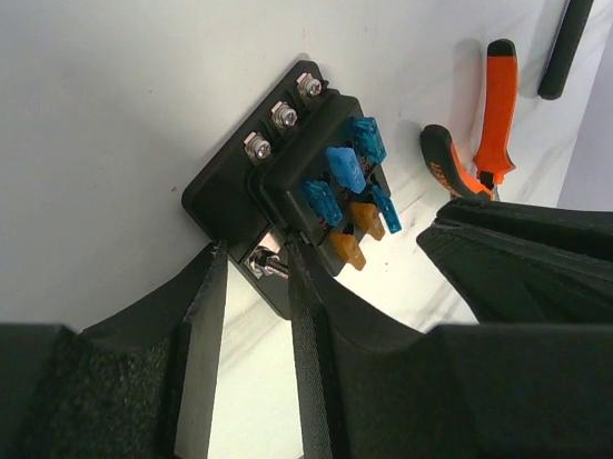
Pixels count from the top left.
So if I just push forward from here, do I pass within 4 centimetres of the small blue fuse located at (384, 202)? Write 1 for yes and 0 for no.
0

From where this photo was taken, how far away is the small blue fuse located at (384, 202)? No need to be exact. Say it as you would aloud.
Seventeen centimetres.

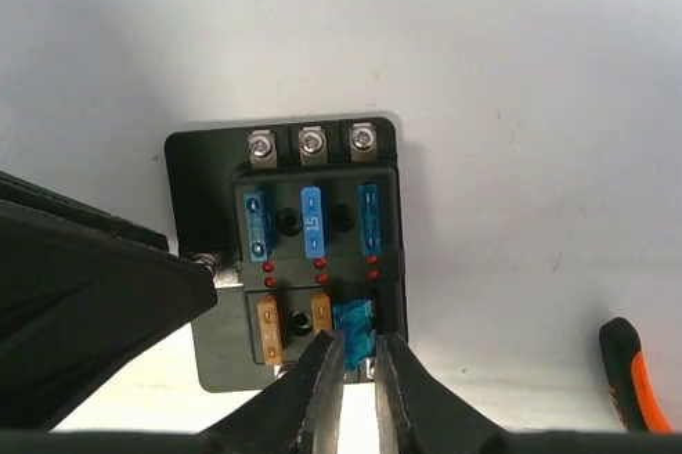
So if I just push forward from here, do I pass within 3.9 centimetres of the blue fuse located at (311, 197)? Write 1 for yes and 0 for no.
1

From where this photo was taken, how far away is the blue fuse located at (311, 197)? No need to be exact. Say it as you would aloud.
Fifteen centimetres.

